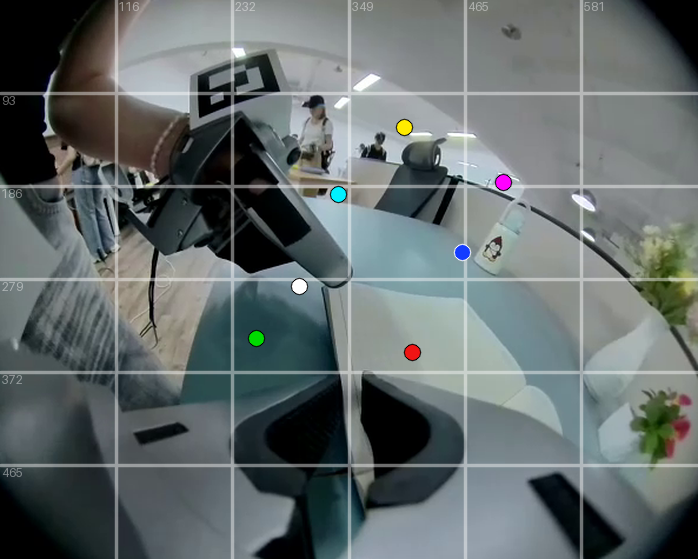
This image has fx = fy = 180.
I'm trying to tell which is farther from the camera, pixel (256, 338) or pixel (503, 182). pixel (503, 182)
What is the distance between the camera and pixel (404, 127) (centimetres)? approx. 398.1 cm
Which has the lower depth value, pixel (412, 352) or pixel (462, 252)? pixel (412, 352)
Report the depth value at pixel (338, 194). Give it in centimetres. approx. 173.9 cm
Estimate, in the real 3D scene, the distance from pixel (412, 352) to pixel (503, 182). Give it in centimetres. approx. 554.5 cm
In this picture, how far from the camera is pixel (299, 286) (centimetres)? approx. 18.9 cm
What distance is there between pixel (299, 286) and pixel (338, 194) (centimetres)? approx. 178.3 cm
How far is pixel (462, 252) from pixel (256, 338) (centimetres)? approx. 57.9 cm
